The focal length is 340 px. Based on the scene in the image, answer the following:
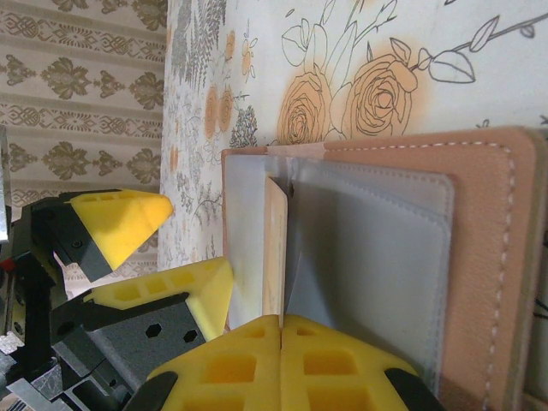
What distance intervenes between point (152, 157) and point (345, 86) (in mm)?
616

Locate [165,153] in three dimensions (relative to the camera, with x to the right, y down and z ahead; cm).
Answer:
(-17.3, -8.0, 52.1)

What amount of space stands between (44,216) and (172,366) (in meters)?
0.188

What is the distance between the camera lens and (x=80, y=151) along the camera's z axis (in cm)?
60.3

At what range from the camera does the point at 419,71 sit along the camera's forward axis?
7.5 centimetres

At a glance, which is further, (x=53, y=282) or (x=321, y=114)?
(x=53, y=282)

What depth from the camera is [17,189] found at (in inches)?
22.63

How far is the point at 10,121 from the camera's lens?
553 millimetres

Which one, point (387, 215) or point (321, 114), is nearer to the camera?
point (387, 215)

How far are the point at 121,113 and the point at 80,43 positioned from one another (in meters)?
0.129

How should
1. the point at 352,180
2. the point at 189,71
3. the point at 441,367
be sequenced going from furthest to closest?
the point at 189,71 > the point at 352,180 > the point at 441,367

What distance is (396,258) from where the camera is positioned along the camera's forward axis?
7.4cm

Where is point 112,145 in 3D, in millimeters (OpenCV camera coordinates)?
(-307, -111, 622)

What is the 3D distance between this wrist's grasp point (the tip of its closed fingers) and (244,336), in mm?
18

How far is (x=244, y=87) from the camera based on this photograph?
184mm

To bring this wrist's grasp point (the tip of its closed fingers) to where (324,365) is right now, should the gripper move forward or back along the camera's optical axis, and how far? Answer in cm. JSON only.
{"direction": "back", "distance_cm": 2.0}

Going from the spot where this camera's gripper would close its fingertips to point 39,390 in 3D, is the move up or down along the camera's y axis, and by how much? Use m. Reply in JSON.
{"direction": "down", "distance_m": 0.039}

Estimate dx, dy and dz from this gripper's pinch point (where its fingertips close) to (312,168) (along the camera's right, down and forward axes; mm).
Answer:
(11, -48, 15)

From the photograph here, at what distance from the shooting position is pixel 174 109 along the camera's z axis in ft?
1.434

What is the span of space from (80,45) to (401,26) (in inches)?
25.89

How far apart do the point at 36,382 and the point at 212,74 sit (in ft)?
0.697

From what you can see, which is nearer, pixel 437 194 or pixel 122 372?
pixel 437 194

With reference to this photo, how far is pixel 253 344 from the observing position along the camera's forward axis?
0.074 meters

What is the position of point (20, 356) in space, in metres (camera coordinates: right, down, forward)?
(-0.105, 0.062, 0.136)

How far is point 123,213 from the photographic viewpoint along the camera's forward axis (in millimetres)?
229

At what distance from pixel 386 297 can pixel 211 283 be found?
0.090 metres

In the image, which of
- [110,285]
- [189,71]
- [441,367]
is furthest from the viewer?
[189,71]
